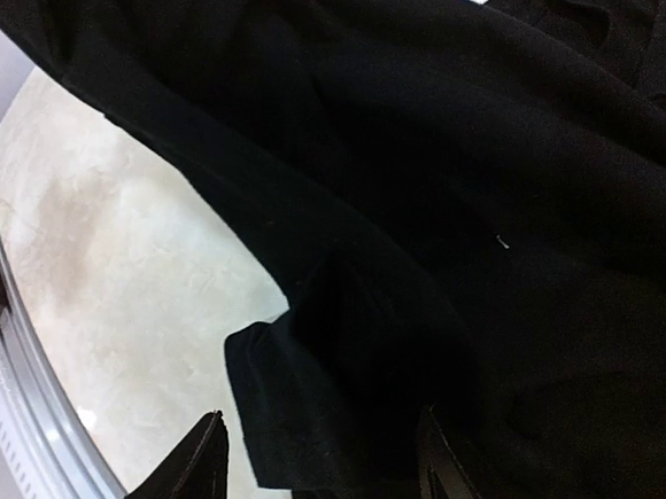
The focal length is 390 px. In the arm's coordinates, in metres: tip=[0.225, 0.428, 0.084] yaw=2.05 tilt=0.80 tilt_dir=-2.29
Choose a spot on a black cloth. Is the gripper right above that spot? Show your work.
Black cloth: pixel (457, 223)
Where the gripper would land: (381, 396)
Error right in the picture: about 0.039 m
Error up in the picture: about 0.068 m
Picture right, in the arm's axes = (cos(yaw), sin(yaw)) = (cos(2.05), sin(2.05)) = (-0.461, 0.887)
Picture up, in the arm's axes = (-sin(yaw), cos(yaw)) = (-0.887, -0.461)
Move = error right * picture right + error up * picture up = 0.039 * (-0.461, 0.887) + 0.068 * (-0.887, -0.461) = (-0.078, 0.003) m
New position = tip + move = (0.225, 0.428) + (-0.078, 0.003) = (0.147, 0.431) m
Length of the move = sqrt((-0.078)^2 + 0.003^2) = 0.078 m
Lined up (within 0.02 m)? 0.078 >= 0.02, so no
